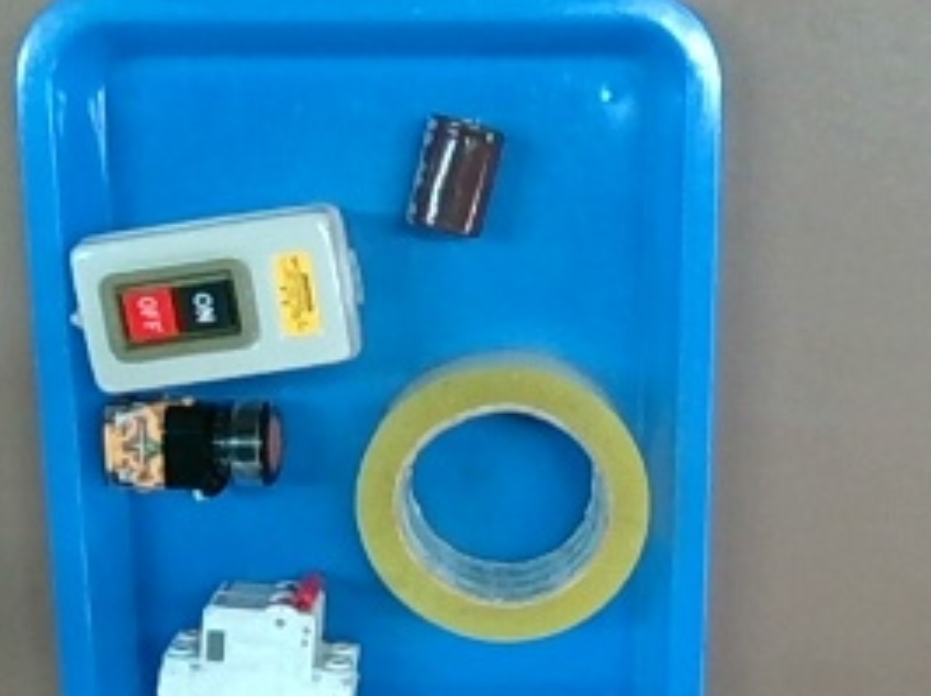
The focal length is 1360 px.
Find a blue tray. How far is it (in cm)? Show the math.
Location: (180, 103)
Edges: (40, 400), (708, 400)
Size in the image = 708 − 40 = 668 px
Physical size ≈ 26.2 cm
Depth = focal length × physical size / size in the image = 1360 × 26.2 / 668 = 53.3 cm
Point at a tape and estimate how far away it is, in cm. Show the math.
Location: (544, 592)
Edges: (358, 500), (649, 500)
Size in the image = 649 − 358 = 291 px
Physical size ≈ 11.1 cm
Depth = focal length × physical size / size in the image = 1360 × 11.1 / 291 = 51.9 cm
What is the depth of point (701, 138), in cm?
51.0
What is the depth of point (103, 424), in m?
0.54
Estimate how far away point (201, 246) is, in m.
0.49
